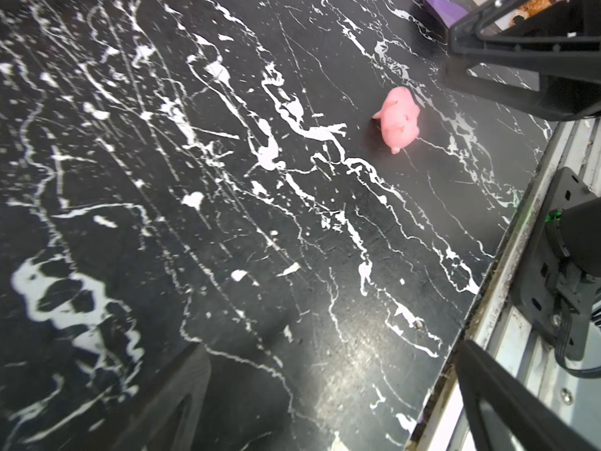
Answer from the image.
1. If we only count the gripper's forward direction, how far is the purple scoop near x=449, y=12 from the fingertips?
Approximately 35.6 cm.
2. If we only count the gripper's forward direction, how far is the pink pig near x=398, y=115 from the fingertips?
Approximately 16.7 cm.
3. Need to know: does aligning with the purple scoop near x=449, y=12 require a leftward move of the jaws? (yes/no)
No.
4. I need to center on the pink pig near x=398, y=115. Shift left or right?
Right.
